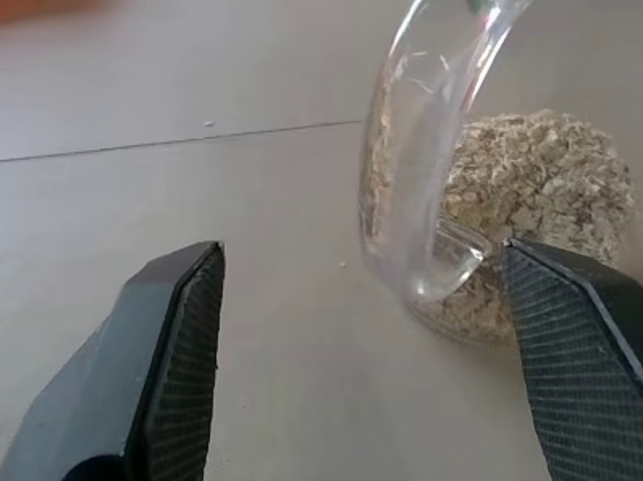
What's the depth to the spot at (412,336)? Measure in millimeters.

around 160mm

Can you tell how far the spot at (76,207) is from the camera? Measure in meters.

around 0.197m

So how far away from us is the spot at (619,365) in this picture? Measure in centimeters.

around 6.7cm

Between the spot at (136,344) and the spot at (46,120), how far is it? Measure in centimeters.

around 19.0cm

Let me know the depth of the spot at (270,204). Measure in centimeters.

around 19.8cm

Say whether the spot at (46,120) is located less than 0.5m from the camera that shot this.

yep

